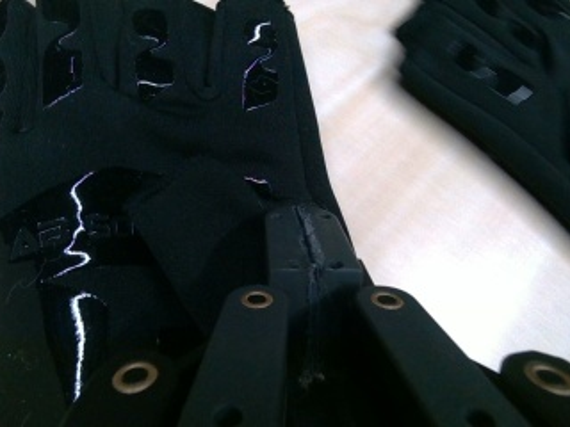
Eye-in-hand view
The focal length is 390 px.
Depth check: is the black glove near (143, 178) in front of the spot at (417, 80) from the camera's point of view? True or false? True.
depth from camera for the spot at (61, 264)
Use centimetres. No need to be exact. 8cm.
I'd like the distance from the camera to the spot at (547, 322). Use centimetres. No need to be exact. 13cm.
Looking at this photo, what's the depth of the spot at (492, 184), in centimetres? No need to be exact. 14cm.
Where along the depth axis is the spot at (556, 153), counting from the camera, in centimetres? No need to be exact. 15cm.
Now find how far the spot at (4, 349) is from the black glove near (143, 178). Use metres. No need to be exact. 0.05m.
